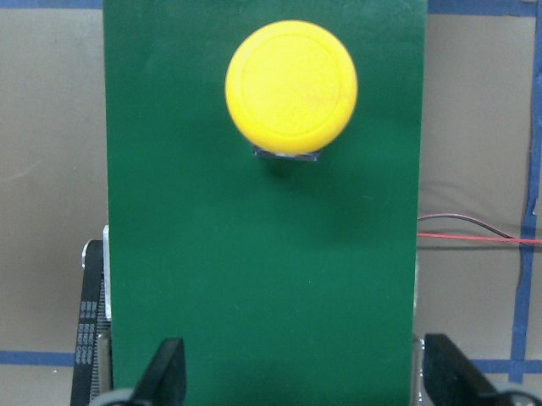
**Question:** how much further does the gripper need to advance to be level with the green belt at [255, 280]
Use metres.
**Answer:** 0.033 metres

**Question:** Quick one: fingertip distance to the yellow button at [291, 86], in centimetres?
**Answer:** 10.1 centimetres

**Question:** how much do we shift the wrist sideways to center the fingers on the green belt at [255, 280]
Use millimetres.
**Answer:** left 20 millimetres

